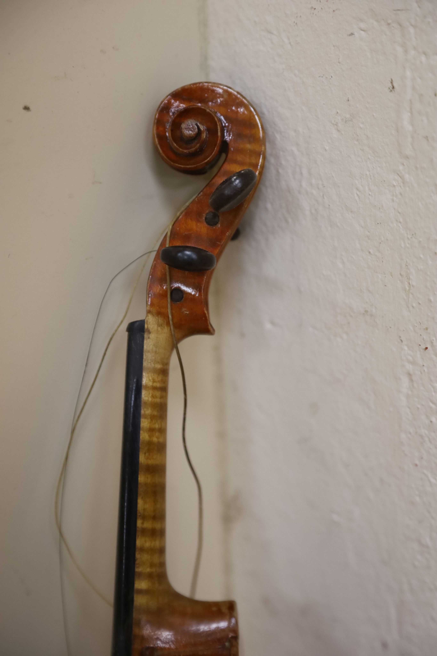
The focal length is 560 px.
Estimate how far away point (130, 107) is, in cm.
27.4
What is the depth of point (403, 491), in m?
0.247
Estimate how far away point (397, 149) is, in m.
0.249
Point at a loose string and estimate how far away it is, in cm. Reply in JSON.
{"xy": [80, 412], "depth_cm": 26.8}
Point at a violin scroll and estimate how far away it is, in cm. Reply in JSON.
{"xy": [220, 198], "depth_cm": 23.8}
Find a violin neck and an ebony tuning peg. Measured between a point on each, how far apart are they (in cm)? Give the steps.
Violin neck: at (153, 463), depth ≈ 23.2 cm
Ebony tuning peg: at (188, 258), depth ≈ 22.8 cm
Gap across the image ≈ 8.6 cm
Depth gap = 23.2 - 22.8 = 0.4 cm
Total distance = sqrt(gap across the image^2 + depth gap^2) = sqrt(8.6^2 + 0.4^2) = 8.6 cm
